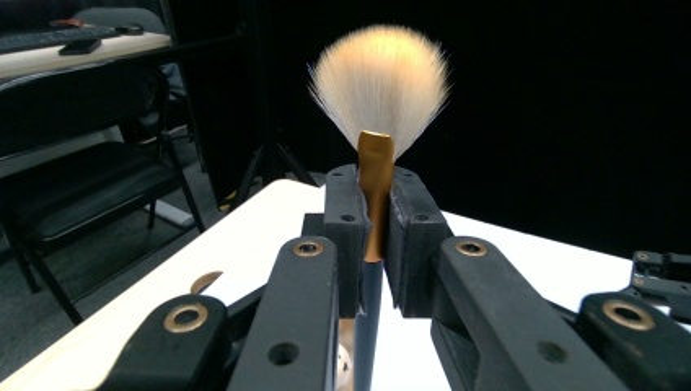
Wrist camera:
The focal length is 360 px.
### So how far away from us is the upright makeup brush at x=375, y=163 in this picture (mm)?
98

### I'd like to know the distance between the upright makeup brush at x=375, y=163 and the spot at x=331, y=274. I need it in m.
0.040

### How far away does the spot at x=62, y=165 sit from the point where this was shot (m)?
1.047

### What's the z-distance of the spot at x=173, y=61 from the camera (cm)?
103.4

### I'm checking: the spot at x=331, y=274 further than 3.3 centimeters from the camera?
yes

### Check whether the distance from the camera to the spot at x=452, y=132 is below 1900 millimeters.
yes

